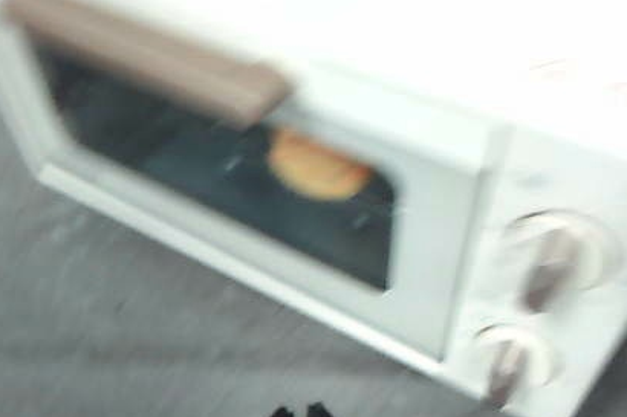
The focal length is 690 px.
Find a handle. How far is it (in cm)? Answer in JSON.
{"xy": [234, 90], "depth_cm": 24.8}
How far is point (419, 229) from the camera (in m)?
0.283
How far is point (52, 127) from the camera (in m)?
0.425
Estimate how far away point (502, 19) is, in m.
0.246
